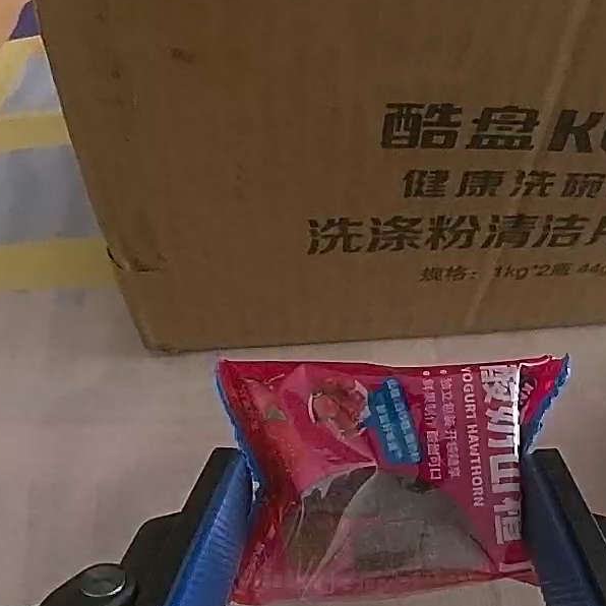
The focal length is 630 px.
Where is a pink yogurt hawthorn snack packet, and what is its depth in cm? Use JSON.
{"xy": [388, 473], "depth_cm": 11.7}
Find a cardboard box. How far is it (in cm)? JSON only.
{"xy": [400, 55], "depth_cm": 11.1}
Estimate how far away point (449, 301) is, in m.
0.182
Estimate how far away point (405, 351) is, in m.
0.196
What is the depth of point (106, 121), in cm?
11.2
